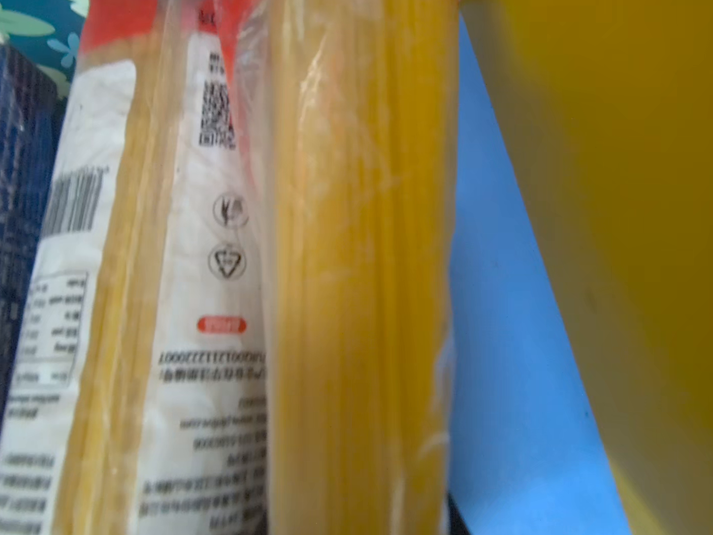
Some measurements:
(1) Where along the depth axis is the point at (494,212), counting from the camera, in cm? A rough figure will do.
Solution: 12 cm
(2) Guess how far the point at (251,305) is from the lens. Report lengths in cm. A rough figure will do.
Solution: 10 cm
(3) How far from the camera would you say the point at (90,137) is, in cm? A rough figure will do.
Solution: 11 cm
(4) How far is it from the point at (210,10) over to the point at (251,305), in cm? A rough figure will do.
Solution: 10 cm
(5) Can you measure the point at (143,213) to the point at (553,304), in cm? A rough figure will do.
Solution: 13 cm
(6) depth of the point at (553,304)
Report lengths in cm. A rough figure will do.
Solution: 12 cm
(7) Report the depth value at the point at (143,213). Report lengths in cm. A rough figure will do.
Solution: 10 cm
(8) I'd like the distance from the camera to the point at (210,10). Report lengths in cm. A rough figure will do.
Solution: 12 cm
